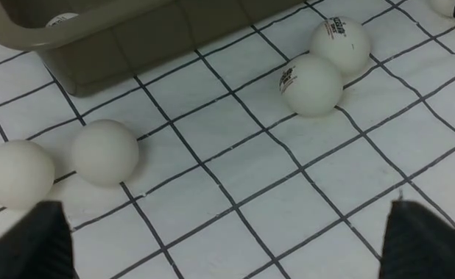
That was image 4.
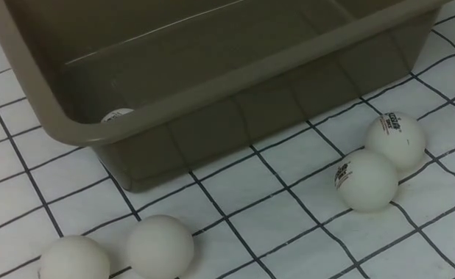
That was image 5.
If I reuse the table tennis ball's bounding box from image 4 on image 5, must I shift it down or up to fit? Down.
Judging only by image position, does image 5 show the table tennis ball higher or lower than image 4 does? Lower.
